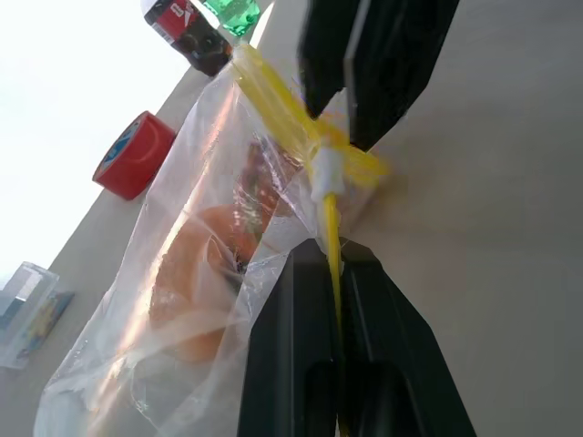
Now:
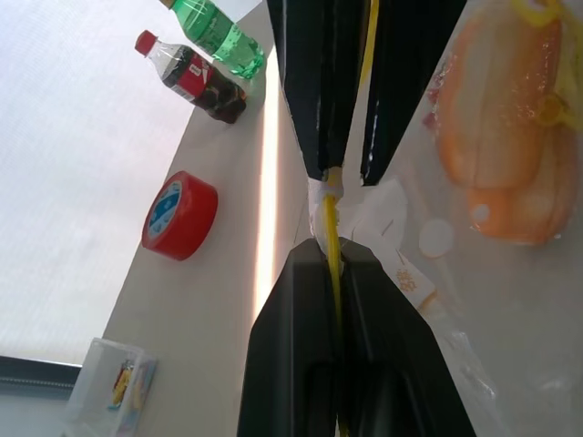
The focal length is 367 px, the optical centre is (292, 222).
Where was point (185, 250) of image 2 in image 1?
[131, 190]
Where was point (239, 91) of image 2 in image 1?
[225, 46]
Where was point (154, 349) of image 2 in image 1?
[77, 282]
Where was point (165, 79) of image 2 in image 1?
[145, 15]
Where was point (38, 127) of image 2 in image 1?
[31, 59]
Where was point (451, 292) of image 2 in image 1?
hidden
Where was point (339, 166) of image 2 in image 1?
on the gripper
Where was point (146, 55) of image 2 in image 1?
out of view
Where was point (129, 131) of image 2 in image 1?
[125, 82]
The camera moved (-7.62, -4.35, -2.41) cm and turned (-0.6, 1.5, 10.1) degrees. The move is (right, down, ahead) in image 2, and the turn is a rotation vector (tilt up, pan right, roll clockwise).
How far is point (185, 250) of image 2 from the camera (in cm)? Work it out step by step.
Same point in image 1: (131, 190)
Lens distortion: small
Without the rotation = (131, 190) rotated by (0.6, -1.5, -10.1) degrees = (116, 216)
Parallax in x = 116 - 185 = -69 px
Pixels from centre = 116 - 292 = -176 px
Depth = (focal length × move right - pixels from centre × move ahead) / parallax = (367 × (-7.62) - (-176) × (-2.41)) / (-69) = (-2796.54 - 424.16) / (-69) = -3220.7 / (-69) = 46.7 cm
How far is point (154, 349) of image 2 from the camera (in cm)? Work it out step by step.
Same point in image 1: (77, 282)
Lens distortion: small
Without the rotation = (77, 282) rotated by (0.6, -1.5, -10.1) degrees = (78, 317)
Parallax in x = 78 - 154 = -76 px
Pixels from centre = 78 - 292 = -214 px
Depth = (focal length × move right - pixels from centre × move ahead) / parallax = (367 × (-7.62) - (-214) × (-2.41)) / (-76) = (-2796.54 - 515.74) / (-76) = -3312.28 / (-76) = 43.6 cm
